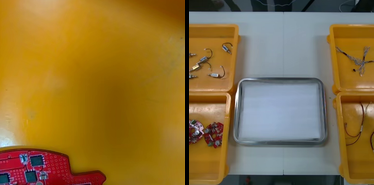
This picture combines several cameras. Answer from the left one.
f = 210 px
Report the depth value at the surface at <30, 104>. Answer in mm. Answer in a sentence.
The distance between the lens and the surface at <30, 104> is 89mm.
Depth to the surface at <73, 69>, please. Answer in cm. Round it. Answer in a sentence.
Relative to the camera, the surface at <73, 69> sits at a depth of 8cm.
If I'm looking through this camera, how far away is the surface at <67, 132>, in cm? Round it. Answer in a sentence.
In camera coordinates, the surface at <67, 132> has a depth of 9cm.
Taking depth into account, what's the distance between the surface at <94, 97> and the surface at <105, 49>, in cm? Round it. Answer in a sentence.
The distance of the surface at <94, 97> from the surface at <105, 49> is about 2cm.
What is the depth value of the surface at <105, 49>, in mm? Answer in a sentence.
From the viewpoint of this photo, the surface at <105, 49> is 83mm away.
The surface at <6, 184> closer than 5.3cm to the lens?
Nope.
